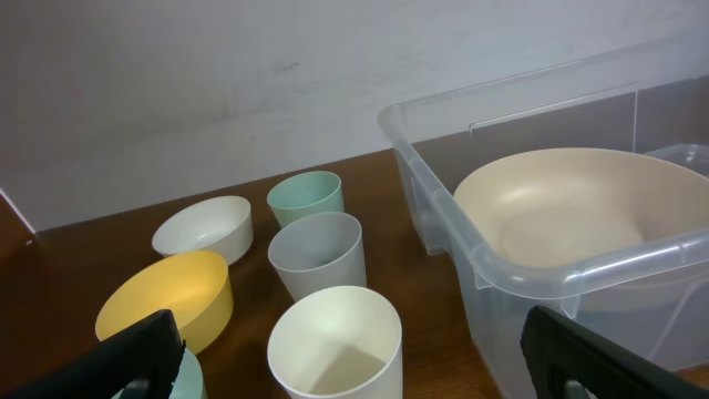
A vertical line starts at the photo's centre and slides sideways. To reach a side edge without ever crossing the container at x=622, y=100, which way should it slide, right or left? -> Left
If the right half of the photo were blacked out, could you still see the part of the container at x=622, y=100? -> No
